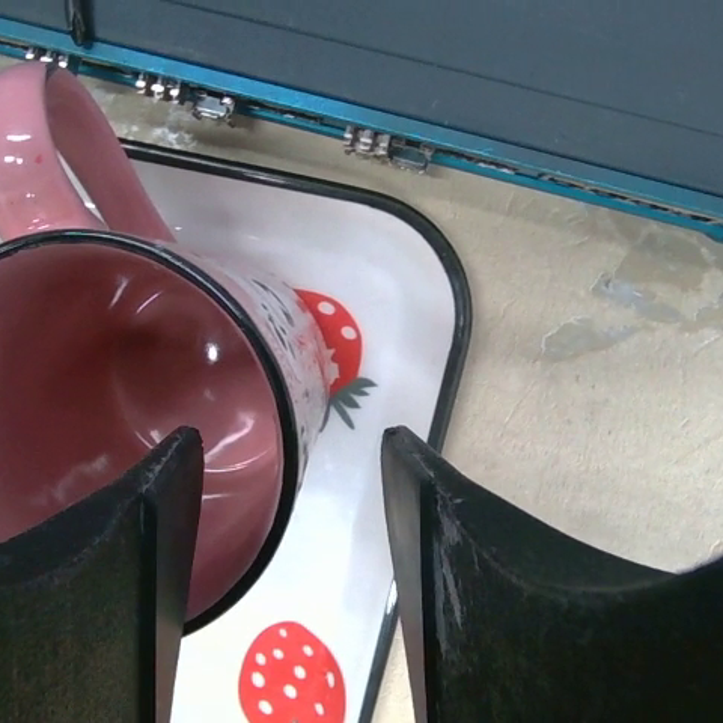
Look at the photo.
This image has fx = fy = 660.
**Question:** Relative to the gripper, which way, left or right in the camera view, is the pink mug at <101, 338>'s sideways misalignment?
**Answer:** left

**Question:** Which way should the pink mug at <101, 338> be pushed to move it toward the nearest side edge of the photo, left or right?
**Answer:** left

